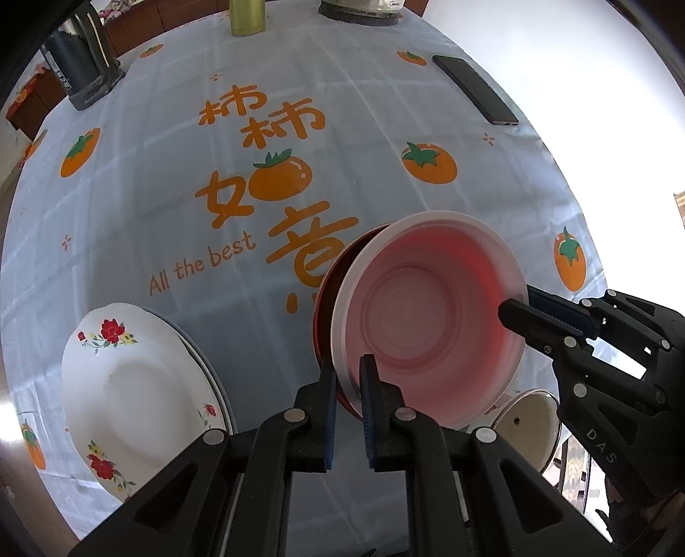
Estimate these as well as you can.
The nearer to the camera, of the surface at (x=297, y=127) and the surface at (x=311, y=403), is the surface at (x=311, y=403).
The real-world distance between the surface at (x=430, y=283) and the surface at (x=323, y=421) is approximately 11.7 centimeters.
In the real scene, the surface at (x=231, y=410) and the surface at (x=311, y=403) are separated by 11.0 centimeters, point to point.
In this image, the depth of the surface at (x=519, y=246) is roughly 23.5 centimeters.
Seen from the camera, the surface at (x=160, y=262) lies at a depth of 18.5 centimeters.
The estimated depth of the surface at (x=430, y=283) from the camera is 16.4 centimeters.
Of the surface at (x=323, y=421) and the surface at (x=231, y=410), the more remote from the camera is the surface at (x=231, y=410).
